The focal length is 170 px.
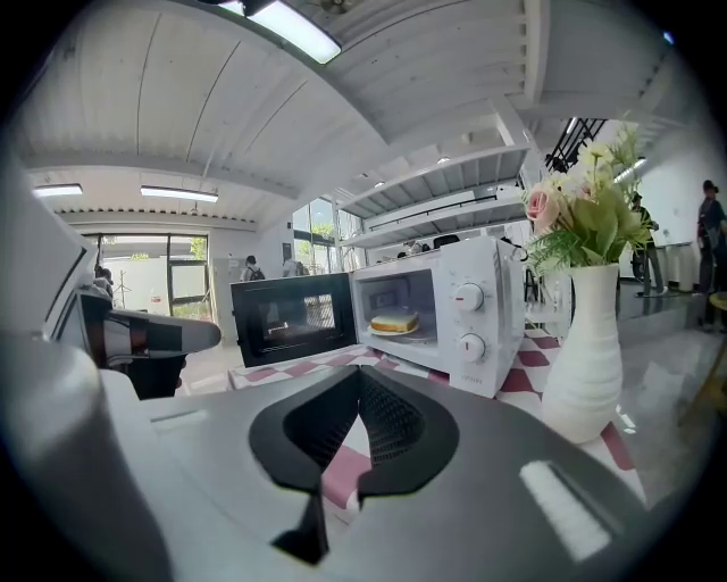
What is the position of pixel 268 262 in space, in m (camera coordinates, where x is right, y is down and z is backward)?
(-2.492, -0.599, -4.236)

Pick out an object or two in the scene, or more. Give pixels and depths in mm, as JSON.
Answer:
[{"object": "sandwich", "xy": [395, 324], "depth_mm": 461}]

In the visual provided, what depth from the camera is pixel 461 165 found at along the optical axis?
1114mm

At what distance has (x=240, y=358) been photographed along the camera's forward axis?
7.809 feet

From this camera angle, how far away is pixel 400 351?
16.06 inches

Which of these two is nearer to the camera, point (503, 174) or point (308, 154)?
point (503, 174)

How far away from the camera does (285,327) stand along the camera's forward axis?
46.2cm

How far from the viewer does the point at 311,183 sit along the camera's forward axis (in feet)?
8.86

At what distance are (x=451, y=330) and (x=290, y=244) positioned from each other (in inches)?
209.20

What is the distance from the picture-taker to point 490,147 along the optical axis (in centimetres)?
316.4

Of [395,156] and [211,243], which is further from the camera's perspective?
[211,243]

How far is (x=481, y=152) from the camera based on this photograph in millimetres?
964

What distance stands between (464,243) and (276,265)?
4.91 metres

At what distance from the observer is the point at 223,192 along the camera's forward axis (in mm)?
2399

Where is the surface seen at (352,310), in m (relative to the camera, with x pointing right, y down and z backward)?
(-0.030, 0.085, -0.544)

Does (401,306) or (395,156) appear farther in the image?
(395,156)

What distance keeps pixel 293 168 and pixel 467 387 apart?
3149 mm

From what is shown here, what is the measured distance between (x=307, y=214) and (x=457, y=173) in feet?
17.87
